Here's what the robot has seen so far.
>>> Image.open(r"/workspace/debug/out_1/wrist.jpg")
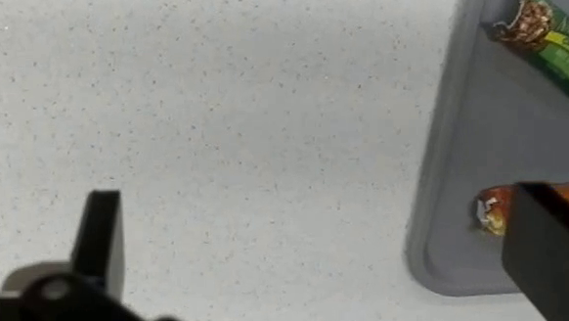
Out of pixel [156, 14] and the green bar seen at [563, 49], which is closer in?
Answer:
Pixel [156, 14].
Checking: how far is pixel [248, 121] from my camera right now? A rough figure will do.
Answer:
568 millimeters.
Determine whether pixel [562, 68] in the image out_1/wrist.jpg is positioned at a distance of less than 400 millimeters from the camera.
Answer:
No.
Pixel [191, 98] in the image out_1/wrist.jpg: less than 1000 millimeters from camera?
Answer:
Yes.
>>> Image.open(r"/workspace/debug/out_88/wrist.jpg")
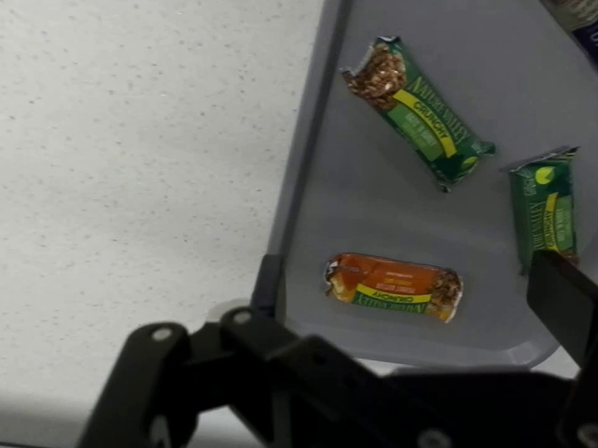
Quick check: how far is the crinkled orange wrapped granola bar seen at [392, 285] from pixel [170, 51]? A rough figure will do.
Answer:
250 millimeters.
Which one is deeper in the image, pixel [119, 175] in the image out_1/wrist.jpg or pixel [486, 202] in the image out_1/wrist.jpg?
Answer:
Pixel [486, 202] in the image out_1/wrist.jpg.
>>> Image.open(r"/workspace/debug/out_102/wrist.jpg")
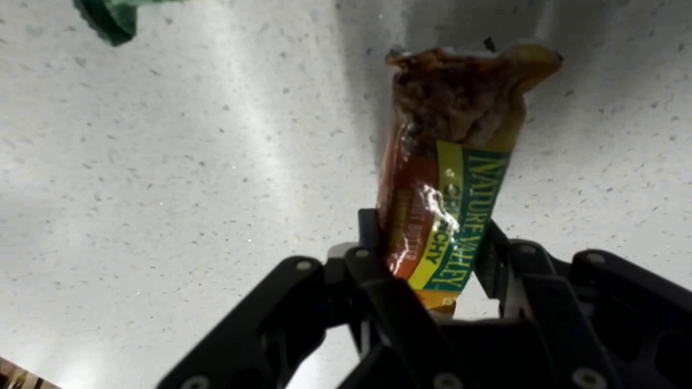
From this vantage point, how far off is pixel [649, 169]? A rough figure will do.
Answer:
184 millimeters.
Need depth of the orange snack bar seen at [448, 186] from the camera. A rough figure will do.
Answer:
128 millimeters.
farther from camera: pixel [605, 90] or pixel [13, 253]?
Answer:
Pixel [13, 253].
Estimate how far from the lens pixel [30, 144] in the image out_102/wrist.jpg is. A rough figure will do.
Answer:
167 millimeters.
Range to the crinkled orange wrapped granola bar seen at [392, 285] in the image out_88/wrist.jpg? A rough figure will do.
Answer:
385 millimeters.
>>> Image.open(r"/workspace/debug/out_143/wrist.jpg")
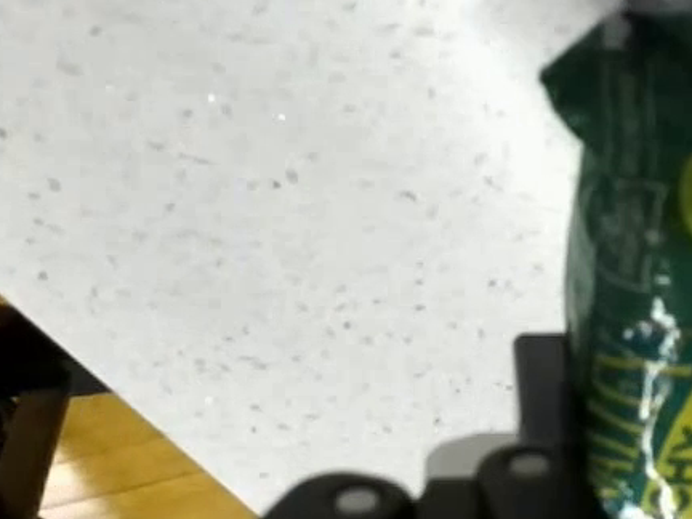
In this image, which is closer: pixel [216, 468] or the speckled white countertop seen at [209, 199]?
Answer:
The speckled white countertop seen at [209, 199].
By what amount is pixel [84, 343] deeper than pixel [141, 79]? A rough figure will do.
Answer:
64 millimeters.
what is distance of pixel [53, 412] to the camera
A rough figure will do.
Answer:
410 millimeters.
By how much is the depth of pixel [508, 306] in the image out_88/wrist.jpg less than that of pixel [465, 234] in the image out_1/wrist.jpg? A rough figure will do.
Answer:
247 millimeters.
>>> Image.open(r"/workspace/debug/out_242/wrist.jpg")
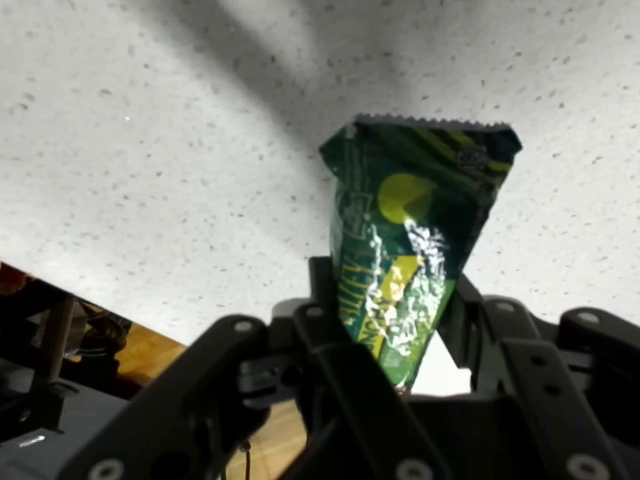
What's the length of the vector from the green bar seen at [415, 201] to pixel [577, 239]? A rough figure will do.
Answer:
168 millimeters.
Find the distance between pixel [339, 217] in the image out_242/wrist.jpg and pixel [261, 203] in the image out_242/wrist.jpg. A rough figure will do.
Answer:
72 millimeters.
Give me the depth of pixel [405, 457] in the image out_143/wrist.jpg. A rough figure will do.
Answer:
316 millimeters.
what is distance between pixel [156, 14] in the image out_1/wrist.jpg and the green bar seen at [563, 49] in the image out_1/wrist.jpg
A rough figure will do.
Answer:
314 millimeters.
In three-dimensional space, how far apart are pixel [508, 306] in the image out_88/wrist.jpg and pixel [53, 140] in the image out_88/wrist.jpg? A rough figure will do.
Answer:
422 millimeters.
